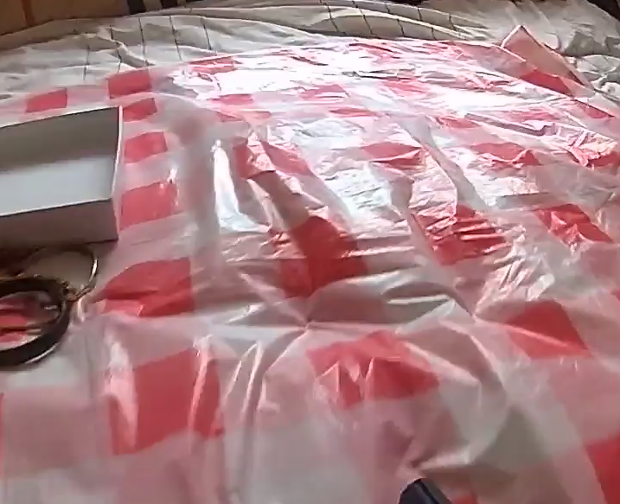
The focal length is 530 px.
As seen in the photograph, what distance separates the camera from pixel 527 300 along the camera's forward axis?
321mm

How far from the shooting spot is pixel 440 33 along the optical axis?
0.833 meters

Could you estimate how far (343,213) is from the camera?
0.372m

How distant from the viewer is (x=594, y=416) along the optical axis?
0.239 meters

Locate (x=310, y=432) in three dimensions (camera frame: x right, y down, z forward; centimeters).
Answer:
(0.2, 8.2, 23.4)

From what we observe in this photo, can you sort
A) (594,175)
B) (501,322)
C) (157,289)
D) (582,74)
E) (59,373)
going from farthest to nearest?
(582,74), (594,175), (157,289), (501,322), (59,373)

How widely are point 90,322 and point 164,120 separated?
11.92 inches

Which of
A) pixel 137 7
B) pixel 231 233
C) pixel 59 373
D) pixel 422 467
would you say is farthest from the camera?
pixel 137 7

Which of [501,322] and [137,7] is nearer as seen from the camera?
[501,322]

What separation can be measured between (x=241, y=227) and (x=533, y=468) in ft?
0.781

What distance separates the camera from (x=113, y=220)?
349mm

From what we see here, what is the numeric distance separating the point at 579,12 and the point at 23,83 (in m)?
1.138

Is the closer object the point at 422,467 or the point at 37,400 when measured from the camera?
the point at 422,467

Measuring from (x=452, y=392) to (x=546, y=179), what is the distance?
0.952 feet

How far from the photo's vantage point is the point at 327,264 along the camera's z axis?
1.096 feet

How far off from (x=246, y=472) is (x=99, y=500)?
0.213 ft

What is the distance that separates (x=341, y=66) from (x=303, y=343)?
0.513 m

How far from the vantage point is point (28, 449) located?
0.213 metres

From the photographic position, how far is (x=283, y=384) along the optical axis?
26.3cm

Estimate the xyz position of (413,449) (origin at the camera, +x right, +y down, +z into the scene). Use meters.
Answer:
(0.050, 0.086, 0.227)

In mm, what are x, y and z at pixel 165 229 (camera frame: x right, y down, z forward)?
(-105, -18, 380)

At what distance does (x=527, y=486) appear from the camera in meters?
0.206

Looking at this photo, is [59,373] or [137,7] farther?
[137,7]
